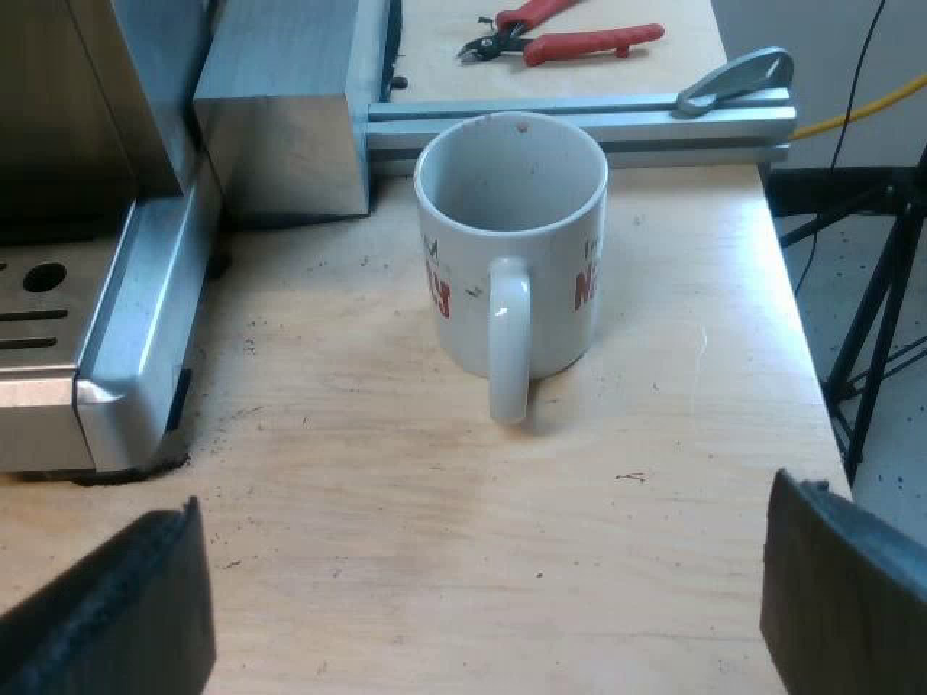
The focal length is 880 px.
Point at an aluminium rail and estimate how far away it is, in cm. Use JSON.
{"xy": [638, 128], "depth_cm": 49.8}
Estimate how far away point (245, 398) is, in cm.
42.6
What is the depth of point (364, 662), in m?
0.340
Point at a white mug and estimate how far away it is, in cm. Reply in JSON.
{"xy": [512, 254], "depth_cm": 35.9}
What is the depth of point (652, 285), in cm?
45.7
